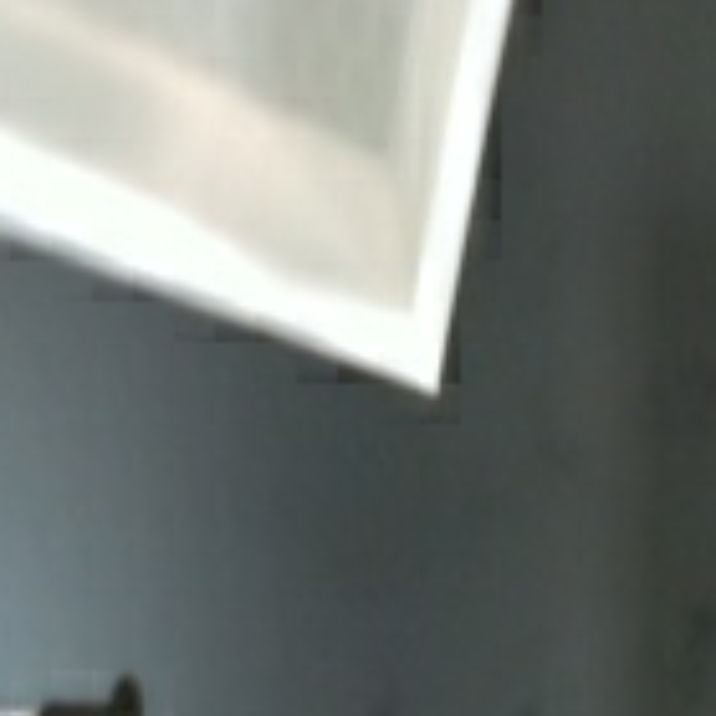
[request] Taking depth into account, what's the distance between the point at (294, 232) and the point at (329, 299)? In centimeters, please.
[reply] 1.2
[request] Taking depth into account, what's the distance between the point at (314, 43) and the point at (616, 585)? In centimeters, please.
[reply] 8.7
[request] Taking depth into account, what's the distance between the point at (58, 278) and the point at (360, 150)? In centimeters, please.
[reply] 5.3
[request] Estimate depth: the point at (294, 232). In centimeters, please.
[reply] 11.1
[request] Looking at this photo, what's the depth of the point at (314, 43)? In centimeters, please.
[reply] 13.5
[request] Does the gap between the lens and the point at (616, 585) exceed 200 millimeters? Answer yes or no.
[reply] no
